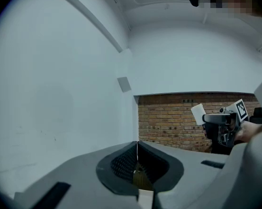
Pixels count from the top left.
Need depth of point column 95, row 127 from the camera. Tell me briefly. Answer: Point column 95, row 127 is at a depth of 60.1 cm.
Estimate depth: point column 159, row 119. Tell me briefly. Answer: Point column 159, row 119 is at a depth of 105.5 cm.
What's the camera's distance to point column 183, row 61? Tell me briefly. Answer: In this image, the depth of point column 183, row 61 is roughly 81.3 cm.
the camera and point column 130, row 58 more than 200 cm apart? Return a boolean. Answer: false
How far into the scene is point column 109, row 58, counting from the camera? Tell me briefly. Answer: In this image, the depth of point column 109, row 58 is roughly 80.9 cm.
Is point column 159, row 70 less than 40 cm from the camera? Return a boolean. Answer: false
